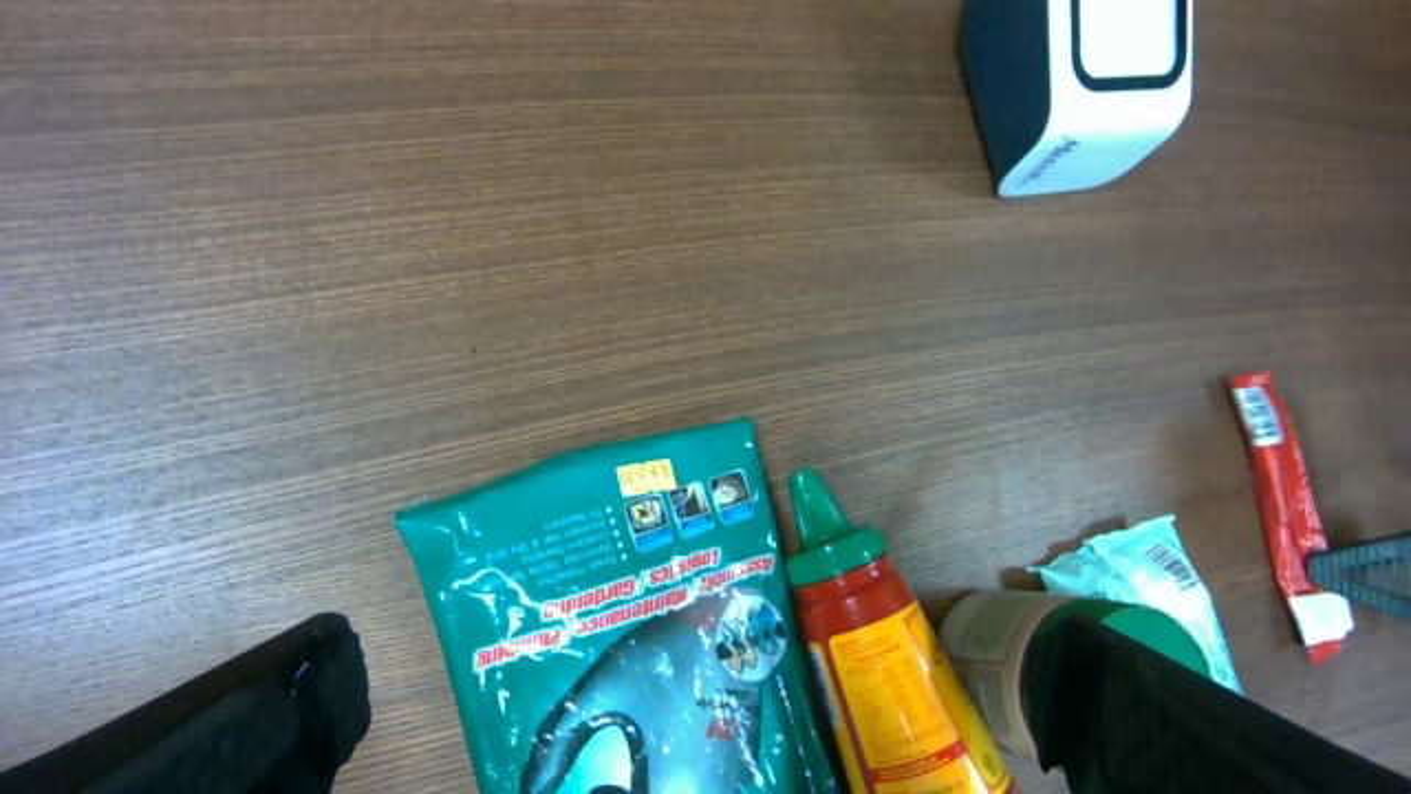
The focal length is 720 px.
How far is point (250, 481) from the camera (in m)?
0.254
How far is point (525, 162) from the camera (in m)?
0.304
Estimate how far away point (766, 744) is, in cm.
27.2
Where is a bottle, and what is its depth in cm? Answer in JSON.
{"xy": [918, 748], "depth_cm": 25.3}
